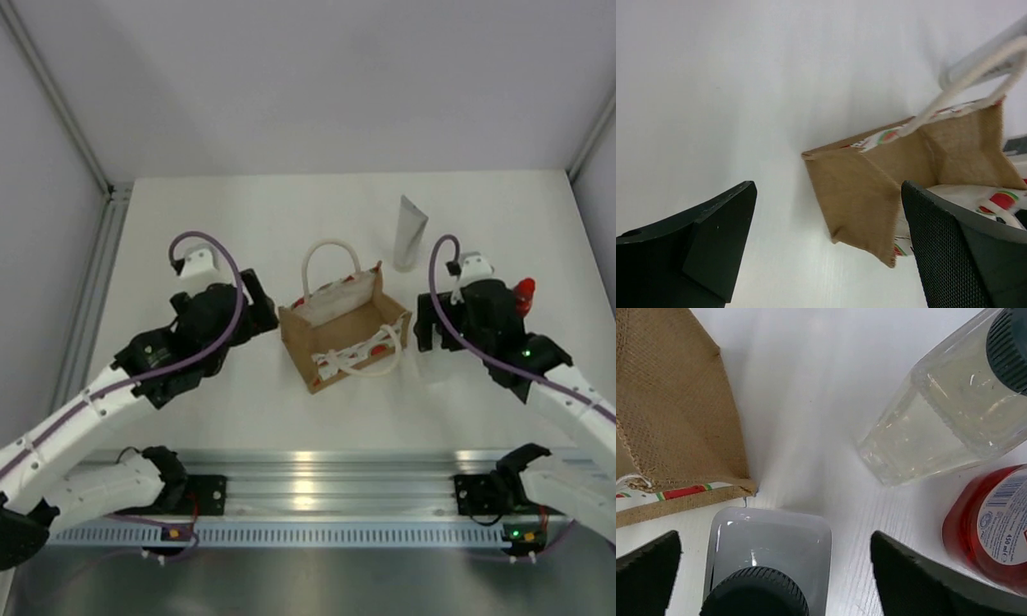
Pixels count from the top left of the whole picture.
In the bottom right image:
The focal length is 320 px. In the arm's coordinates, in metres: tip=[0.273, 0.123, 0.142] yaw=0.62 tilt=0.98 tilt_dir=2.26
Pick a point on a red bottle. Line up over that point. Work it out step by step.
Red bottle: pixel (1001, 527)
Where the gripper would land: (773, 536)
Gap right in the image: about 0.131 m
Gap up in the image: about 0.004 m
Image right, in the arm's axes = (cos(yaw), sin(yaw)) = (cos(0.62), sin(0.62)) = (0.814, 0.581)
Image up, in the arm's axes = (-sin(yaw), cos(yaw)) = (-0.581, 0.814)
Move = gap right * image right + gap up * image up = 0.131 * (0.814, 0.581) + 0.004 * (-0.581, 0.814) = (0.104, 0.079) m
Target = tip + move = (0.273, 0.123) + (0.104, 0.079) = (0.377, 0.202) m
Length of the move = sqrt(0.104^2 + 0.079^2) = 0.131 m
Lined up to begin with (within 0.02 m)? 0.131 >= 0.02, so no
